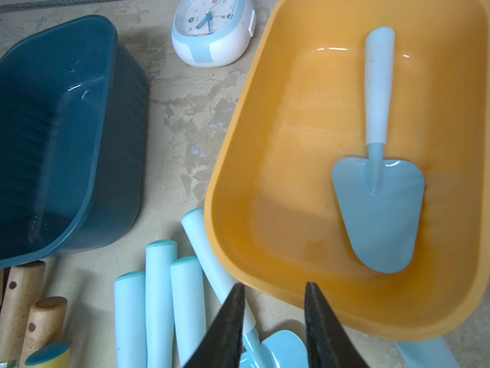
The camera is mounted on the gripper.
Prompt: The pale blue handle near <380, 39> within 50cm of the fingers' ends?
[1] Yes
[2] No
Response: [1] Yes

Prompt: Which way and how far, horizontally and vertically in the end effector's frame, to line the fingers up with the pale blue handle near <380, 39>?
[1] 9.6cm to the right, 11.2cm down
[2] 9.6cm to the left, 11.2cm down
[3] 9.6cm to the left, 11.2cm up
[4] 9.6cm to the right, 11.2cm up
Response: [4] 9.6cm to the right, 11.2cm up

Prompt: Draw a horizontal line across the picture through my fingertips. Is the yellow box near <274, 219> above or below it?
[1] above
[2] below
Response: [1] above

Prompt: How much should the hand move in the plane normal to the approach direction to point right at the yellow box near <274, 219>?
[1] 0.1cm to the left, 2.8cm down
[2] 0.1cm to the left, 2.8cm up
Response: [1] 0.1cm to the left, 2.8cm down

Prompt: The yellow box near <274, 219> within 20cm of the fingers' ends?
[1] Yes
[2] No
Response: [1] Yes

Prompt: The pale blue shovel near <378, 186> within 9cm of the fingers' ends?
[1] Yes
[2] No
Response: [2] No

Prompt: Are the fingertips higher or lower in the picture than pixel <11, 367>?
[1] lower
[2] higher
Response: [2] higher

